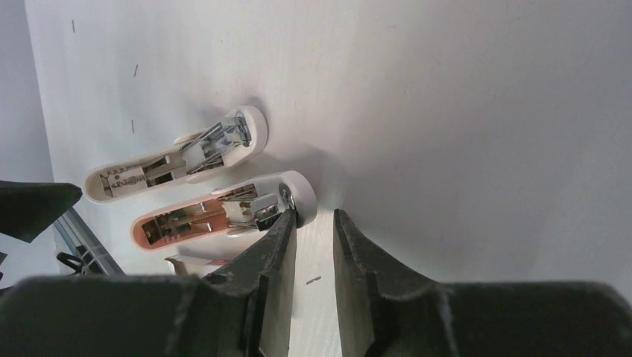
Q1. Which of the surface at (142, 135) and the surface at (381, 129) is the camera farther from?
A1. The surface at (142, 135).

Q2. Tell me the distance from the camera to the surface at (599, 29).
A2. 8.1 cm.

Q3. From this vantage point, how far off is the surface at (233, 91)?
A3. 18.6 cm.

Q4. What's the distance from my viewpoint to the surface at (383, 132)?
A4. 12.7 cm.

